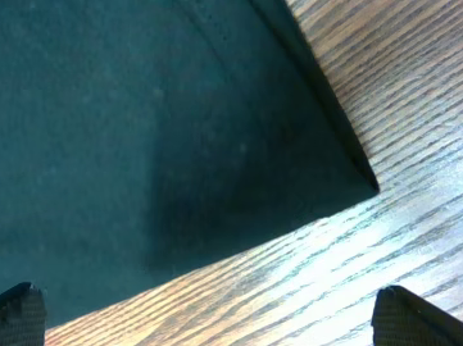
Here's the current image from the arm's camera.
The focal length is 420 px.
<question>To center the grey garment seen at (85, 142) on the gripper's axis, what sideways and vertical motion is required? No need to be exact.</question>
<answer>Left by 47mm, up by 10mm</answer>
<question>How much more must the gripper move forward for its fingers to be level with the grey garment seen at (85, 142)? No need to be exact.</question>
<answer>74mm</answer>
